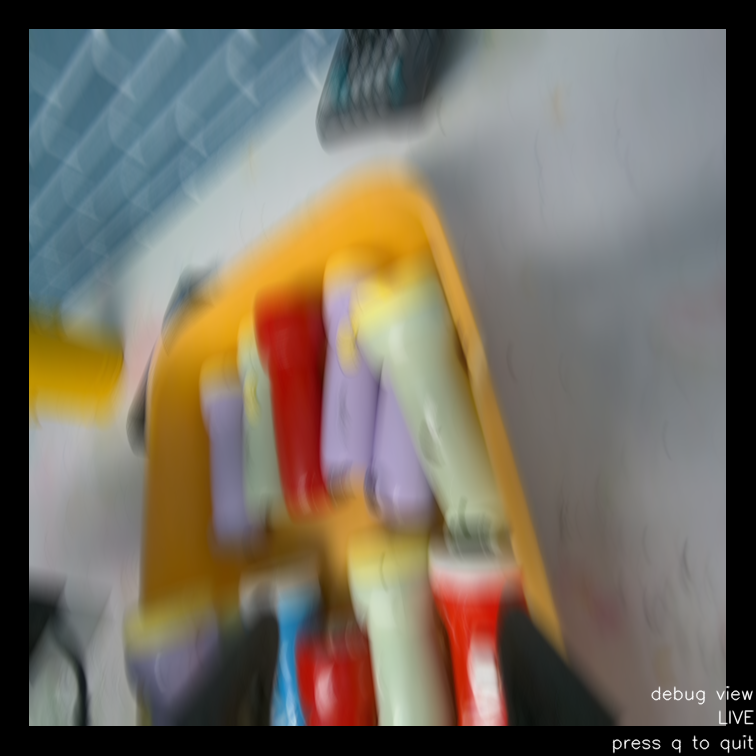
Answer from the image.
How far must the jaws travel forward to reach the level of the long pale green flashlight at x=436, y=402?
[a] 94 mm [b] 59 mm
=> [a]
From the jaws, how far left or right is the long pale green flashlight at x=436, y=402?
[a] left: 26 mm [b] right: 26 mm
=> [b]
